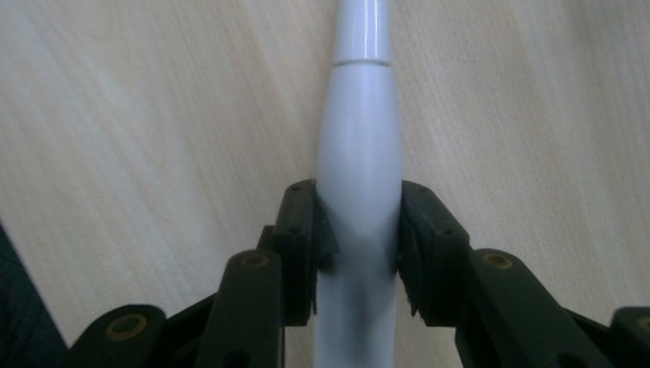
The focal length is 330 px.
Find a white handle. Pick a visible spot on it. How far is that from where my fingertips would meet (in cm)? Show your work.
Where the fingertips would meet: at (350, 203), depth ≈ 11.2 cm
White handle: at (357, 138), depth ≈ 8.1 cm
Ahead = object depth − fingertip depth = 8.1 − 11.2 = -3.1 cm
Right of the fingertips ≈ -0.1 cm
Down from the fingertips ≈ -1.8 cm
Straight-line distance = √(ahead² + right² + down²) = √((-3.1)² + (-0.1)² + (-1.8)²) = 3.6 cm
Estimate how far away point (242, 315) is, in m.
0.055
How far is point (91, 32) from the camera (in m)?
0.108
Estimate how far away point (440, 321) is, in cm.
7.5
